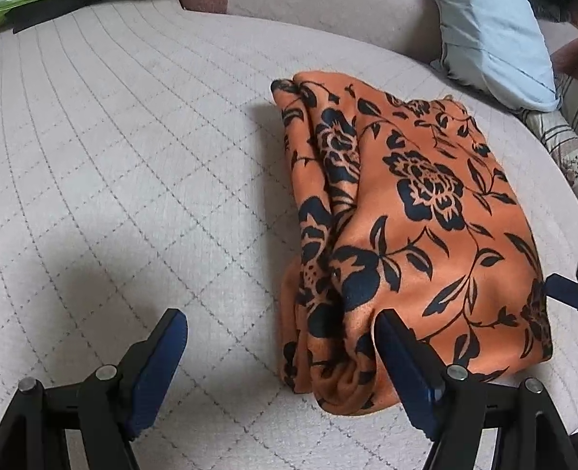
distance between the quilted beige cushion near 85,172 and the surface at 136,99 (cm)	10
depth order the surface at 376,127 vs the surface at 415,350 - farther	surface at 376,127
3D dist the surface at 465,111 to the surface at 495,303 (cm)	24
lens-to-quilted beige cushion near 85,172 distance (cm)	18
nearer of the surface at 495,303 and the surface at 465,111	surface at 495,303
